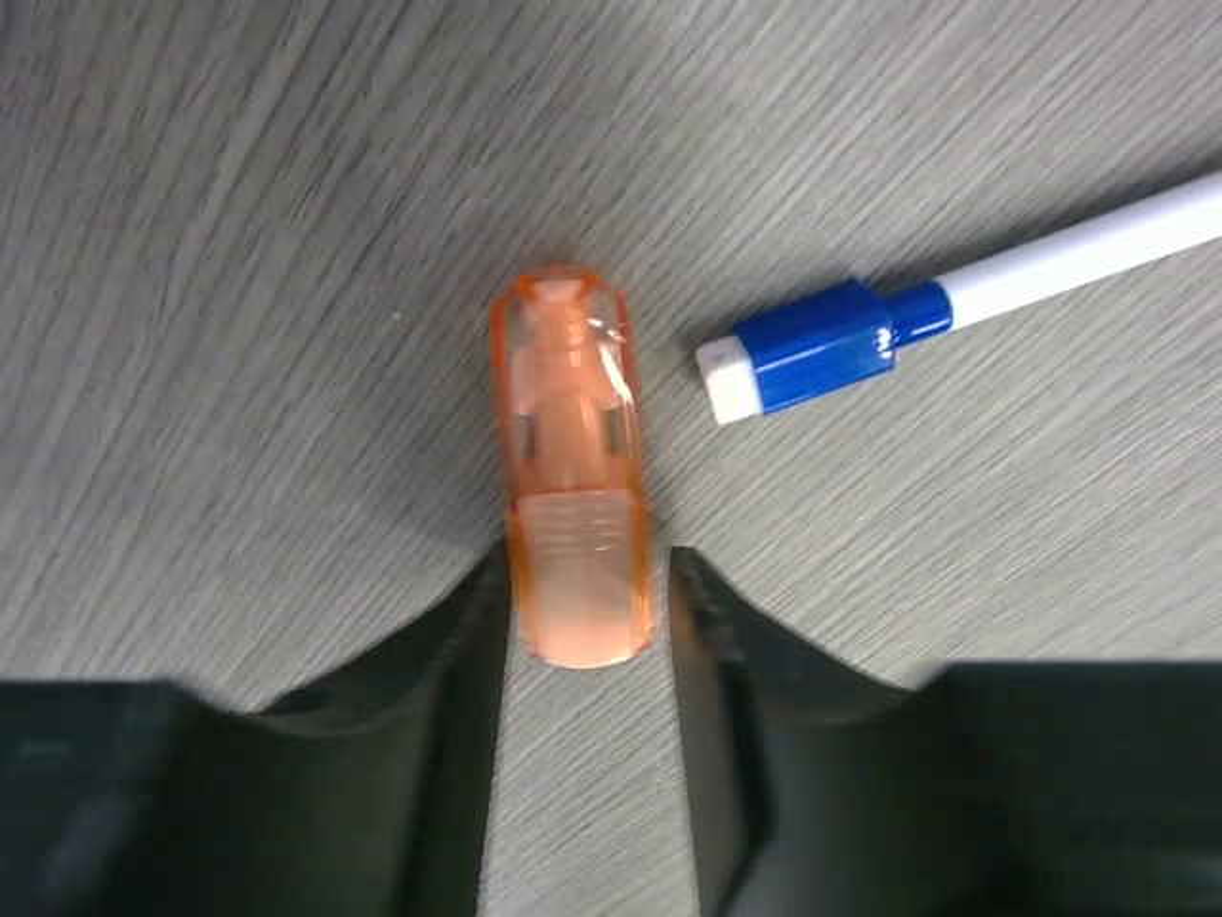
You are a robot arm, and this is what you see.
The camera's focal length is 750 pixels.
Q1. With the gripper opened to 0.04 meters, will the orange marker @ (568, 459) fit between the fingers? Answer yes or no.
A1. yes

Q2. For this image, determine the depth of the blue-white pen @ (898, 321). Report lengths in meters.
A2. 0.120 meters

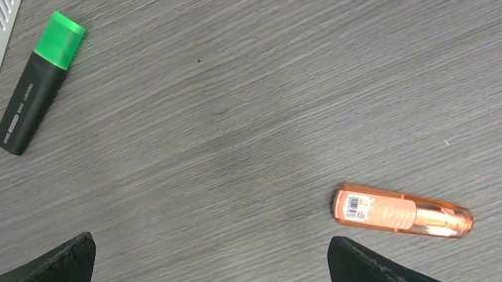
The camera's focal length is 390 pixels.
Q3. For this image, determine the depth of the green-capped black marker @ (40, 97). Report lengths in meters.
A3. 0.273 meters

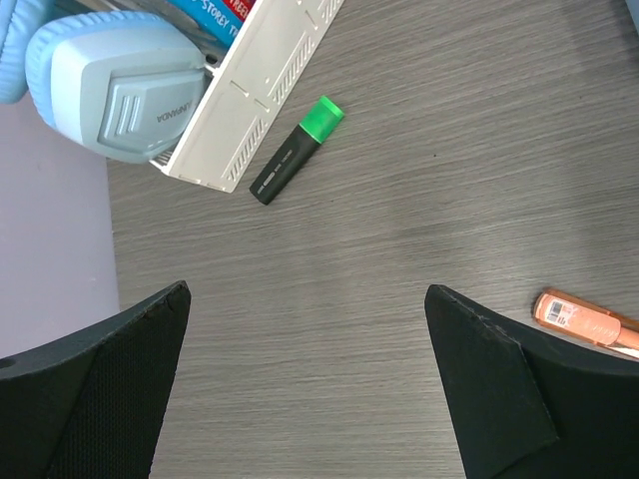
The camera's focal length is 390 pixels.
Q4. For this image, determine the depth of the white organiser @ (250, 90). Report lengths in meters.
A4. 0.310 meters

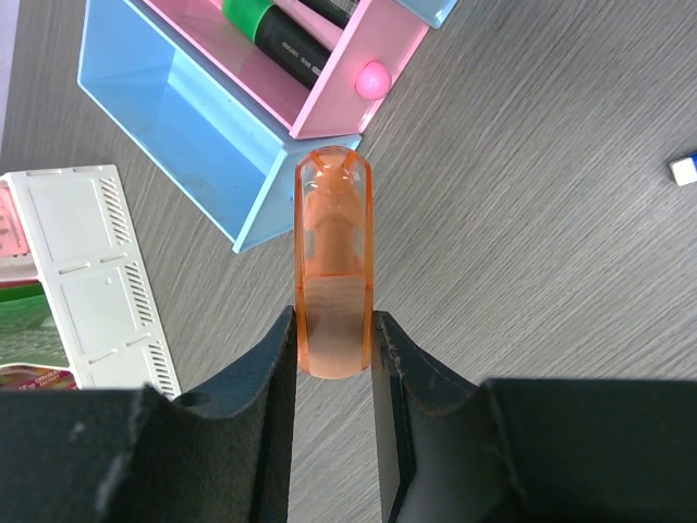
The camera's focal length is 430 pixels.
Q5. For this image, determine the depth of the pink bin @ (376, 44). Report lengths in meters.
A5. 0.206 meters

